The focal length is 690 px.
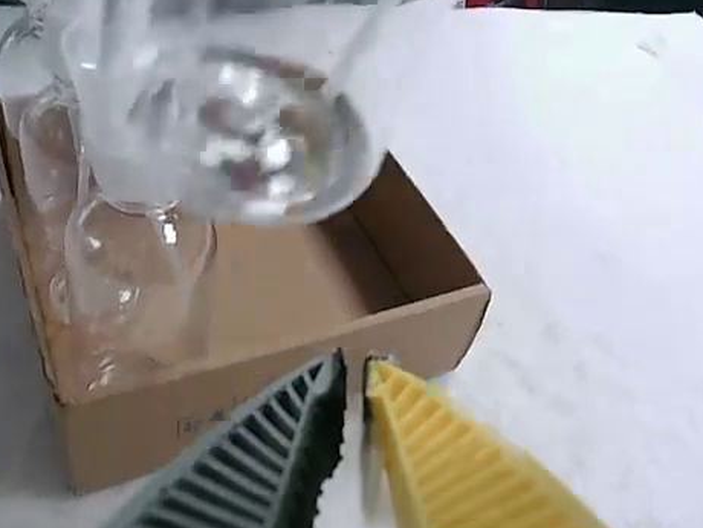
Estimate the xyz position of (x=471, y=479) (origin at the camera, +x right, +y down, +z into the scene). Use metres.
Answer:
(0.017, 0.030, 0.099)

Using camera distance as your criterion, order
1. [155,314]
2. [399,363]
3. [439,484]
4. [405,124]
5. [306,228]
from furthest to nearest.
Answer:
[405,124]
[306,228]
[399,363]
[155,314]
[439,484]

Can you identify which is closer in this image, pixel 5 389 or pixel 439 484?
pixel 439 484

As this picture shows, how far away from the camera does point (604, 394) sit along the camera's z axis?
302 mm

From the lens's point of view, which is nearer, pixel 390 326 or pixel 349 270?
pixel 390 326

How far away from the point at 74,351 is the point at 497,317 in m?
0.180

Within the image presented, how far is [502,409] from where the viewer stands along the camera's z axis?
11.28 inches

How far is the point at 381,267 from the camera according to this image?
0.322 m

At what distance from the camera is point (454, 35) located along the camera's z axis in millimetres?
516

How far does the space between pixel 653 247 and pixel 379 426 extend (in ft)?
1.032

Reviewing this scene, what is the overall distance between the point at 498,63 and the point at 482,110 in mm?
74

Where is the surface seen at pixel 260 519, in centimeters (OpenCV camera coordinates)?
(-1.1, 3.2, 8.9)

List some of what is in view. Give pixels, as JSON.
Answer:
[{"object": "box", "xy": [252, 381]}]

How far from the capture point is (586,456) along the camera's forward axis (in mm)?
278

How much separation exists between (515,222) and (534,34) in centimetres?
24.8

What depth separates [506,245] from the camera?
36.0 cm

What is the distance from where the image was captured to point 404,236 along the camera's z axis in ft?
0.985

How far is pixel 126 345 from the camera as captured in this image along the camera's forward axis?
0.734ft
